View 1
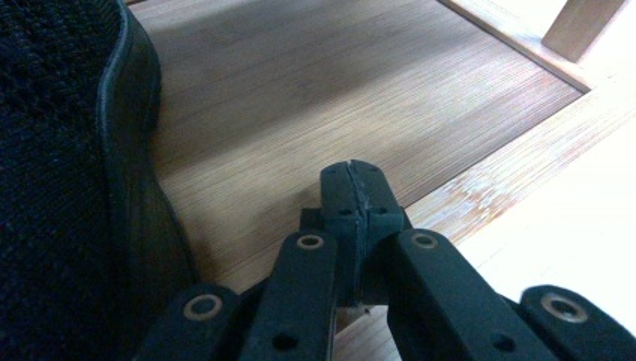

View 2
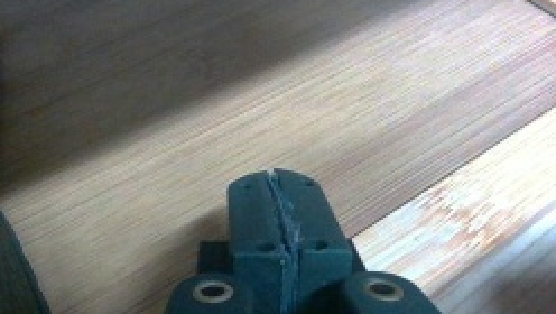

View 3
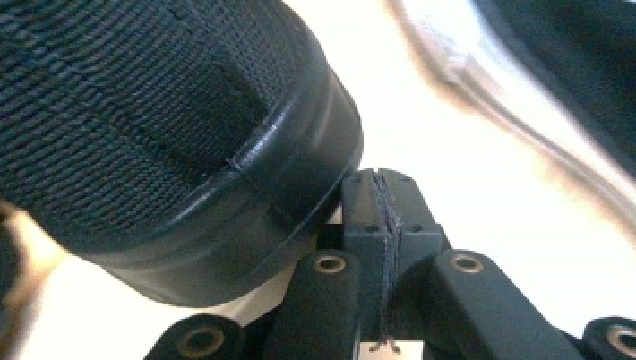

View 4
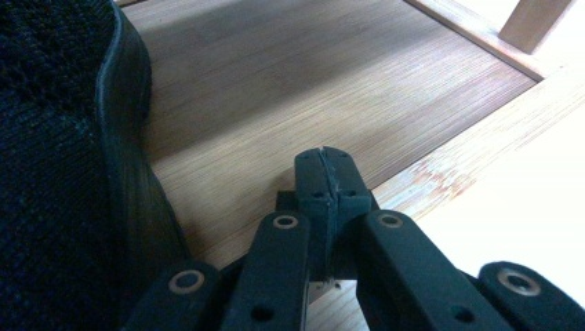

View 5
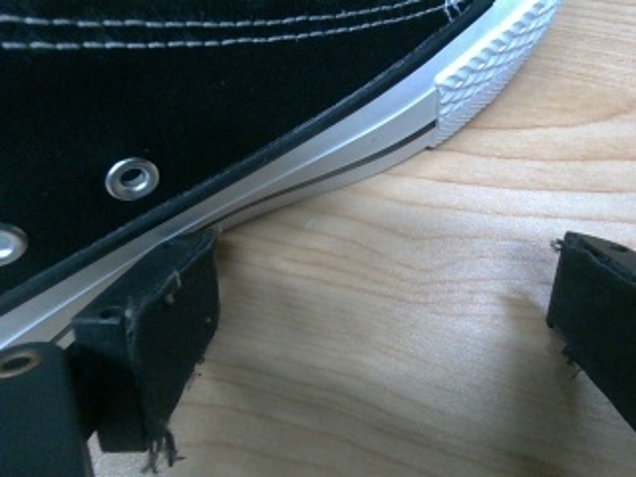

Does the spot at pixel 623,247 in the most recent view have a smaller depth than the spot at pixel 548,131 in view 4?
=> Yes
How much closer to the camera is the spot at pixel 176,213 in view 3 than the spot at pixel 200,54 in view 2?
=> 7.7 cm
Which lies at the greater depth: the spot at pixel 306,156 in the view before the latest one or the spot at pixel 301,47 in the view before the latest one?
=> The spot at pixel 301,47 in the view before the latest one
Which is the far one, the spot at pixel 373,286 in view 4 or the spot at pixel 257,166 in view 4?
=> The spot at pixel 257,166 in view 4
